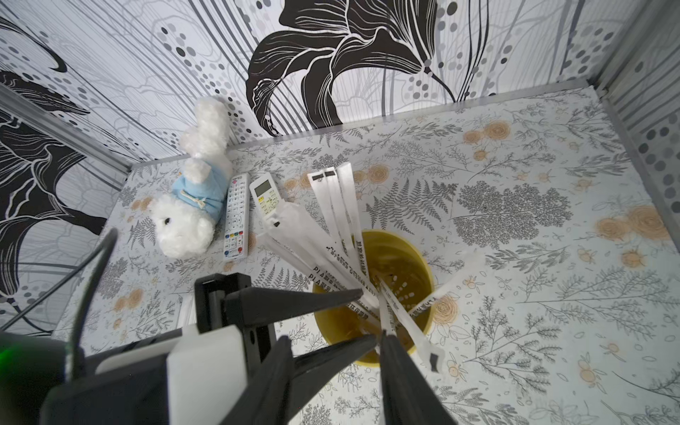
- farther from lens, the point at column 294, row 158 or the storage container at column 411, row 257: the point at column 294, row 158
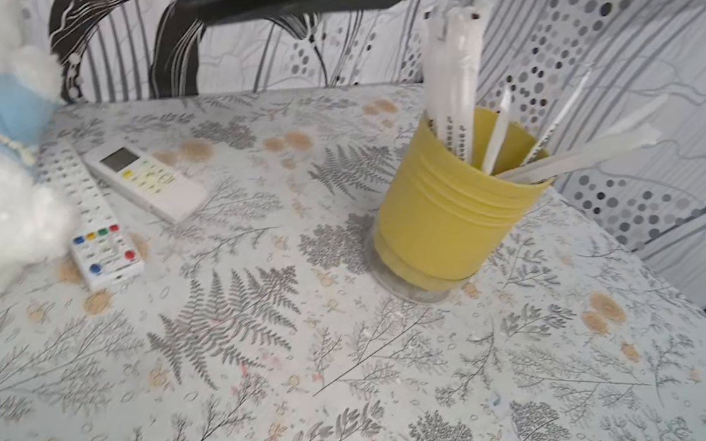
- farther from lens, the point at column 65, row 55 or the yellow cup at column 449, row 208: the point at column 65, row 55
